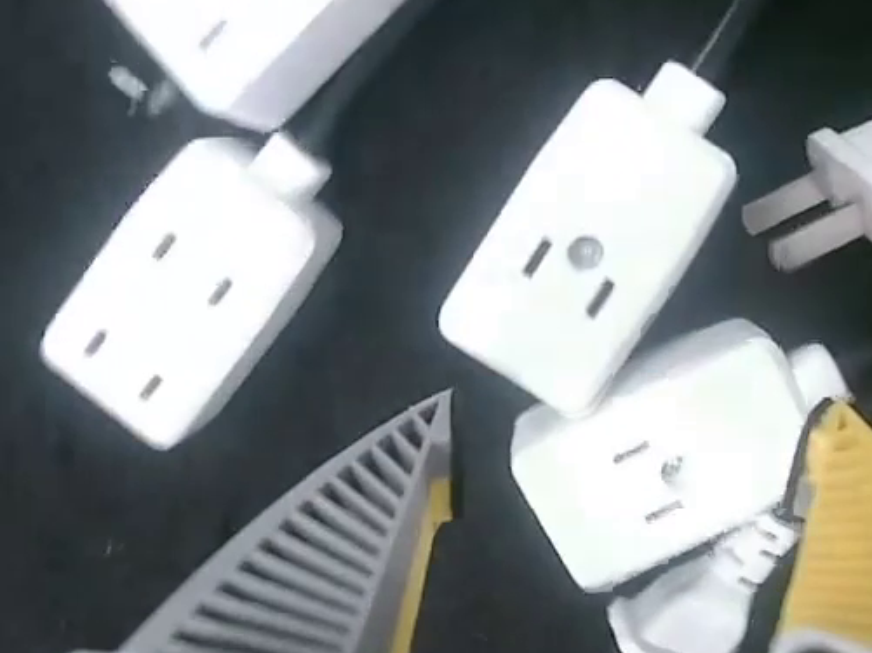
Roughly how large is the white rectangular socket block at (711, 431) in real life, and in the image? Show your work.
Actual size ≈ 5.3 cm
Edges: (536, 515), (836, 372)
Size in pixels = √((836 - 536)² + (515 - 372)²) = 332 px
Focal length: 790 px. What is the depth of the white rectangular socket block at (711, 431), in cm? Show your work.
Depth = focal length · actual size / size in pixels = 790 · 5.3 / 332 = 12.6 cm
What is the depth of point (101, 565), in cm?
16.9
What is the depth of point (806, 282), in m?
0.137
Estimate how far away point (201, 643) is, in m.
0.078
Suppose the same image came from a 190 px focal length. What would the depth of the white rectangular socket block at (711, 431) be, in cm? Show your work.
Depth = focal length · actual size / size in pixels = 190 · 5.3 / 332 = 3.0 cm
